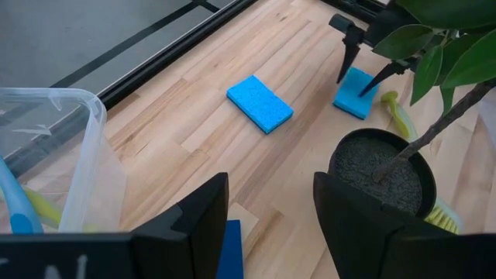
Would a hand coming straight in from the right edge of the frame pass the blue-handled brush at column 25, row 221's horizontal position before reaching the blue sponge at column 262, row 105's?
no
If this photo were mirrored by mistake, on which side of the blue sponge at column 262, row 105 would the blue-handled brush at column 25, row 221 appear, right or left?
right
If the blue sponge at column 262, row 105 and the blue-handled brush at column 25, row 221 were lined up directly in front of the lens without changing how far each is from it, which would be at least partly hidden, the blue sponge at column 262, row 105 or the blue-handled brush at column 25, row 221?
the blue sponge
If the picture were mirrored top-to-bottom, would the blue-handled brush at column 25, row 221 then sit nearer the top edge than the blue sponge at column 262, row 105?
yes
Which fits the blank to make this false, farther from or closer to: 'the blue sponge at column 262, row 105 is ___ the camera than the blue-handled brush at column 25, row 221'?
closer to
